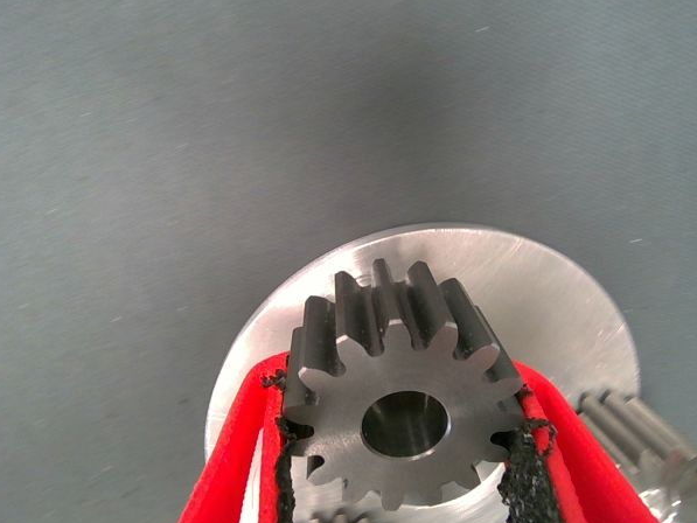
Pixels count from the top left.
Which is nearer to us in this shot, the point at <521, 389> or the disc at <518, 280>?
the point at <521, 389>
